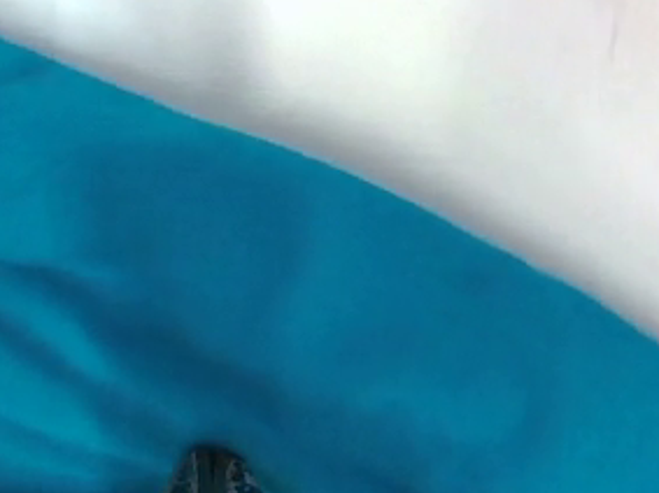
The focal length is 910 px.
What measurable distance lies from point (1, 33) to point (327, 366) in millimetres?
68

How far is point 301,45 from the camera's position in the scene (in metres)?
0.13

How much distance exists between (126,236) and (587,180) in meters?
0.07

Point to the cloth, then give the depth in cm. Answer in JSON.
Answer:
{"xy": [68, 329], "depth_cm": 13.2}

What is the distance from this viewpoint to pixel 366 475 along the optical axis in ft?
0.50

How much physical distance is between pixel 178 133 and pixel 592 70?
6.4 cm

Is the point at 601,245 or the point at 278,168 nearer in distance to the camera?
the point at 278,168

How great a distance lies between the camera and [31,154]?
4.93 inches

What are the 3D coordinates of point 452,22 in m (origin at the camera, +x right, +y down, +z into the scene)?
(0.017, -0.032, 0.139)

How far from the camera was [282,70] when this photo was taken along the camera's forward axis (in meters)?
0.14

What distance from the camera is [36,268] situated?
0.424ft

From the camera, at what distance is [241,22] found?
0.13 meters

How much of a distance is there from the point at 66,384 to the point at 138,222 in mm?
27

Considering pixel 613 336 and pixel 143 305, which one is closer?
pixel 143 305

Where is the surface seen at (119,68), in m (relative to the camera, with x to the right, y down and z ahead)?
(-0.029, -0.025, 0.129)

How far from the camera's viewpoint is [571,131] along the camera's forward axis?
0.15 m

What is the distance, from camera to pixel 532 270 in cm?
15.1

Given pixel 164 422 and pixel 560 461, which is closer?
pixel 164 422
